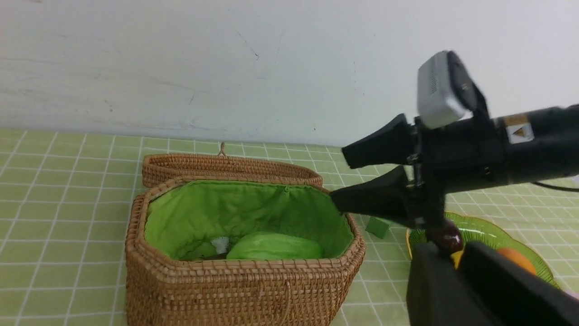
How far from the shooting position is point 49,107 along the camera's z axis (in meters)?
0.709

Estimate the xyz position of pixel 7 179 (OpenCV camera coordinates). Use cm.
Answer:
(-41.8, 1.7, 60.1)

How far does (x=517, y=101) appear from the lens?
3.010ft

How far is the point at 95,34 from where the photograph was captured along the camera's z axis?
65.2 cm

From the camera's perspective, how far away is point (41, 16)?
2.021 ft

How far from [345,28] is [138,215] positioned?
0.498 metres

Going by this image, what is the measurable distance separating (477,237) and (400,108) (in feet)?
1.022

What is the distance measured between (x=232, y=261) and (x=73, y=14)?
0.475 meters

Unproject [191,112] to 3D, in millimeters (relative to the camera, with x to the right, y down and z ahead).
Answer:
(-194, -105, 781)

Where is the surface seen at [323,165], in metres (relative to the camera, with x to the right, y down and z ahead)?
(0.063, -0.005, 0.842)

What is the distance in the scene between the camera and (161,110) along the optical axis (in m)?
0.762

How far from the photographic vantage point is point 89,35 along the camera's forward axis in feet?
2.137

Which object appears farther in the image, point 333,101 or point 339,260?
point 333,101

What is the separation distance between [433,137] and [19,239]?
0.510 metres

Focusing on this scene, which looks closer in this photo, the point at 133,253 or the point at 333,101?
the point at 133,253

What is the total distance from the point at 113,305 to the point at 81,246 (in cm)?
10.6

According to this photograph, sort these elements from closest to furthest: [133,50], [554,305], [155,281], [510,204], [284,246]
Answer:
[554,305] → [155,281] → [284,246] → [133,50] → [510,204]

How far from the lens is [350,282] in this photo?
1.557ft

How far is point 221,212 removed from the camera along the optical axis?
0.554 meters

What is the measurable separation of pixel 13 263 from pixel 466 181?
20.15 inches

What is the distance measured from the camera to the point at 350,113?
33.62 inches

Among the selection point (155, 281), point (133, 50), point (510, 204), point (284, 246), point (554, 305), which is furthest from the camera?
point (510, 204)

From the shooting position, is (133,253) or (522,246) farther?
(522,246)
